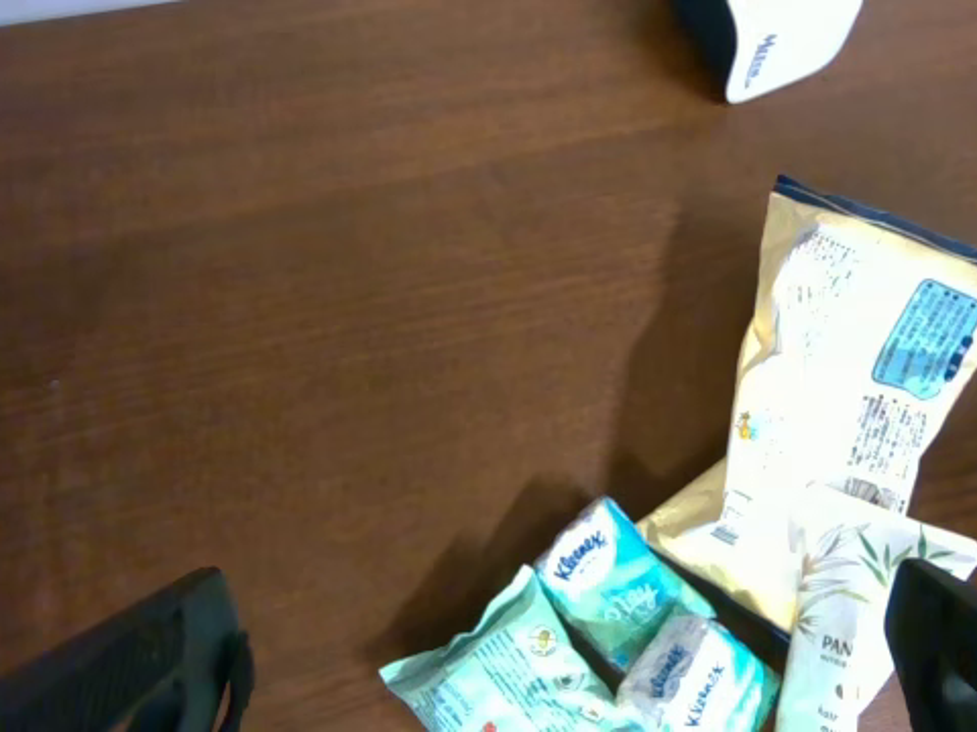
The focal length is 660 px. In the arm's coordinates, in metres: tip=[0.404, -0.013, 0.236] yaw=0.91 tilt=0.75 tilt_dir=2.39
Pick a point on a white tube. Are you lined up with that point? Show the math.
White tube: pixel (855, 539)
Spot straight below the gripper: (525, 577)
Error right in the picture ≈ 0.151 m
Error up in the picture ≈ 0.017 m
Picture right, in the arm's axes = (cos(yaw), sin(yaw)) = (cos(0.91), sin(0.91)) = (0.614, 0.790)
Picture up, in the arm's axes = (-sin(yaw), cos(yaw)) = (-0.790, 0.614)
Move = error right × picture right + error up × picture up = 0.151 × (0.614, 0.790) + 0.017 × (-0.790, 0.614) = (0.079, 0.130) m
New position = tip + move = (0.404, -0.013) + (0.079, 0.130) = (0.483, 0.117) m
Length of the move = √(0.079² + 0.130²) = 0.152 m
Lined up (within 0.02 m)? 0.152 ≥ 0.02, so no
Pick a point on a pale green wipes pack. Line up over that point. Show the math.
Pale green wipes pack: pixel (507, 680)
Spot straight below the gripper: (525, 577)
Error right in the picture ≈ -0.007 m
Error up in the picture ≈ -0.043 m
Picture right, in the arm's axes = (cos(yaw), sin(yaw)) = (cos(0.91), sin(0.91)) = (0.614, 0.790)
Picture up, in the arm's axes = (-sin(yaw), cos(yaw)) = (-0.790, 0.614)
Move = error right × picture right + error up × picture up = -0.007 × (0.614, 0.790) + (-0.043) × (-0.790, 0.614) = (0.030, -0.032) m
New position = tip + move = (0.404, -0.013) + (0.030, -0.032) = (0.434, -0.045) m
Length of the move = √(0.030² + (-0.032)²) = 0.044 m
Lined up to begin with (within 0.02 m)? 0.044 ≥ 0.02, so no
